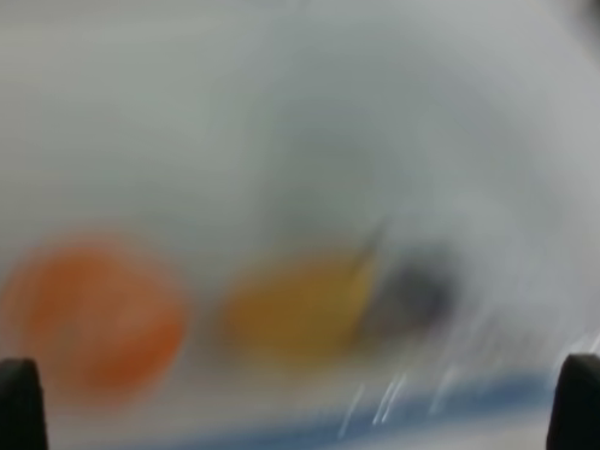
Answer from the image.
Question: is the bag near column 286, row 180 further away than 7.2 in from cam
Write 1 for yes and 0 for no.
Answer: 1

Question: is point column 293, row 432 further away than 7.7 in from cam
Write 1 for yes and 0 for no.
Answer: 1

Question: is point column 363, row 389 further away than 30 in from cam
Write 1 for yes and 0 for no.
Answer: 0

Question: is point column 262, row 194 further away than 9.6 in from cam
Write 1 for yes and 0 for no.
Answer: 1

